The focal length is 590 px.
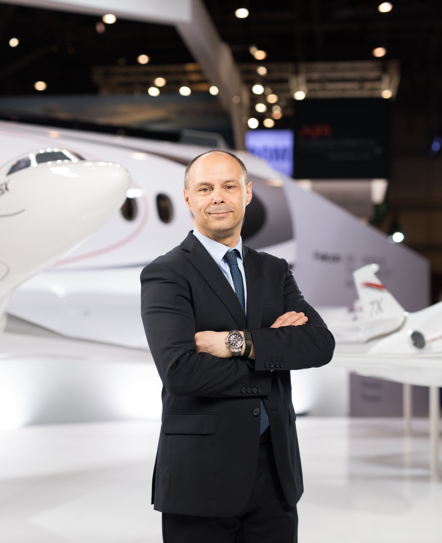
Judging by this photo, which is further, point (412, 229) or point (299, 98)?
point (412, 229)

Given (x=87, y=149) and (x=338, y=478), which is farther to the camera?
(x=87, y=149)

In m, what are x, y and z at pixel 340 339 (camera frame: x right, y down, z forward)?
(1.44, 0.81, 7.09)

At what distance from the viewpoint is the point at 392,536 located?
3.91 meters

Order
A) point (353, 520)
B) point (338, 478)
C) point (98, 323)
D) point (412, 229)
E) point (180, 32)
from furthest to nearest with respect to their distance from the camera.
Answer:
point (412, 229) → point (180, 32) → point (98, 323) → point (338, 478) → point (353, 520)

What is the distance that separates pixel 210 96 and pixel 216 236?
1271 cm

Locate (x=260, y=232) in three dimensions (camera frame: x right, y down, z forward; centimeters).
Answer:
(58, -57, 866)

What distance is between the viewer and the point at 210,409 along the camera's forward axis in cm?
196

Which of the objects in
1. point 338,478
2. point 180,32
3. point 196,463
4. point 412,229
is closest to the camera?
point 196,463

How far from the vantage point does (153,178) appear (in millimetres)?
8031

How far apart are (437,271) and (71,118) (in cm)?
1932

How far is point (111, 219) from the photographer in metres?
7.45

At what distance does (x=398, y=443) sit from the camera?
7090 millimetres

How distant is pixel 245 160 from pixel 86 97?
6.58 meters

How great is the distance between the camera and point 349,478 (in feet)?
17.7

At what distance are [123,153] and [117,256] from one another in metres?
1.51

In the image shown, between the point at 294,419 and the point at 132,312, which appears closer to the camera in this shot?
the point at 294,419

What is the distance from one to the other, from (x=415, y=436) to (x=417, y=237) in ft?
72.6

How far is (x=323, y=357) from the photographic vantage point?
2139 millimetres

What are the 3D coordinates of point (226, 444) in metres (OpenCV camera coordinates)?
(0.02, 0.57, 1.93)

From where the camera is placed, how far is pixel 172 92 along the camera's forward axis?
19.4m

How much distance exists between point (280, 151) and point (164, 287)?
16711 mm

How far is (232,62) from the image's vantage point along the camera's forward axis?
15148 millimetres
